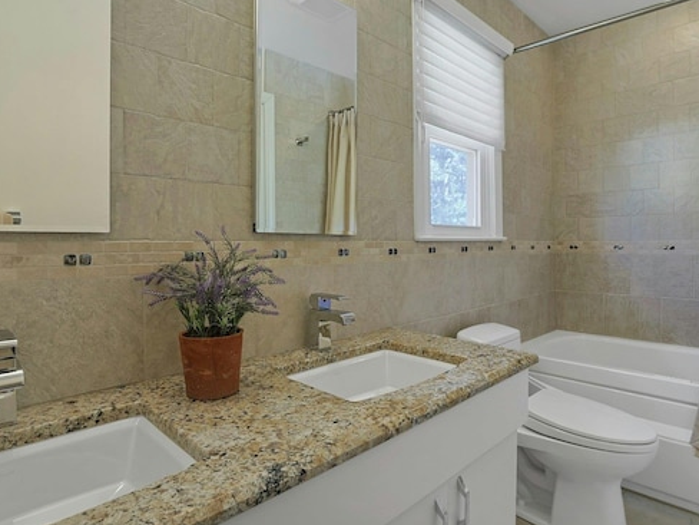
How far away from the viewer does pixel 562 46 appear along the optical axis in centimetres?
296

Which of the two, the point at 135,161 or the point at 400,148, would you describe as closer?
the point at 135,161

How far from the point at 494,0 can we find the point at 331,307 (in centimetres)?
208

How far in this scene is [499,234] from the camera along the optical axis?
7.74ft

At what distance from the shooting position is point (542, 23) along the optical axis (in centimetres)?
278

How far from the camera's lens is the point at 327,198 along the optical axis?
4.74 feet

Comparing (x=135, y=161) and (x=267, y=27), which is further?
(x=267, y=27)

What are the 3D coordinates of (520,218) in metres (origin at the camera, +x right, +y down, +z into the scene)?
(1.04, -0.26, 2.58)

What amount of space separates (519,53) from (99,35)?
2.39 metres

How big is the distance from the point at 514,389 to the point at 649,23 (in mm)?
2681

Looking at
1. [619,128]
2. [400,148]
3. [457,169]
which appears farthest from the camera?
[619,128]

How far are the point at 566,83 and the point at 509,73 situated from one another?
2.45 ft

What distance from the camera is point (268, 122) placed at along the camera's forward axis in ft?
4.18

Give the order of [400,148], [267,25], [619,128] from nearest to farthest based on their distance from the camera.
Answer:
1. [267,25]
2. [400,148]
3. [619,128]

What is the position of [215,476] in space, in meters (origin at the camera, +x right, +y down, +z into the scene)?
(-0.19, 0.31, 0.62)

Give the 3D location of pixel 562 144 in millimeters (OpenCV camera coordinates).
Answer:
(1482, -821, 2953)

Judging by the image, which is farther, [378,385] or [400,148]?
[400,148]

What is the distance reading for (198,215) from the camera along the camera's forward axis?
1128mm

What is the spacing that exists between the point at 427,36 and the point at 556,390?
170 centimetres

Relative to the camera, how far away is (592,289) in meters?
2.85

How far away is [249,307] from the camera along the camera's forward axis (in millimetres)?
993

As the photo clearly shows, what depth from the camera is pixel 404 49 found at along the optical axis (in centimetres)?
177

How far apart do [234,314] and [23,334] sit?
16.2 inches
